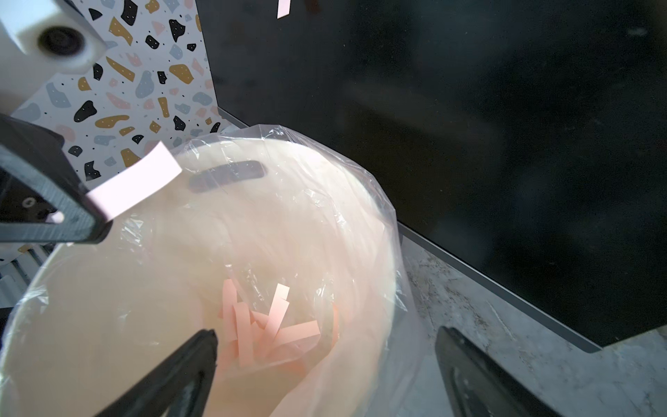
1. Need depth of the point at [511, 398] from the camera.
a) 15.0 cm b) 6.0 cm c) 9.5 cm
b)
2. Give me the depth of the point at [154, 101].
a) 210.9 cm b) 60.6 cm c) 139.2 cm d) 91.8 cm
b)
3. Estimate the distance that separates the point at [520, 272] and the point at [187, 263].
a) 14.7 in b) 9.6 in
a)
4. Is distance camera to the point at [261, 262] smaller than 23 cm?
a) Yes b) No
b)
